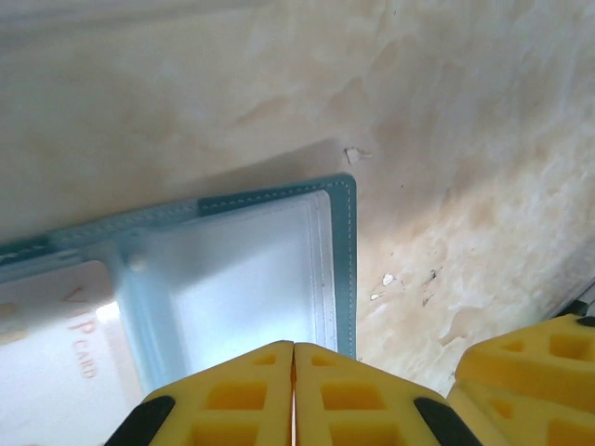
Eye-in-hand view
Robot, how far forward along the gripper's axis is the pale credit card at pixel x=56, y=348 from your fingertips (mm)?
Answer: 7 mm.
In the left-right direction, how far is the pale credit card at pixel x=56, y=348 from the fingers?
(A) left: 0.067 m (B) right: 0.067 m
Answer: A
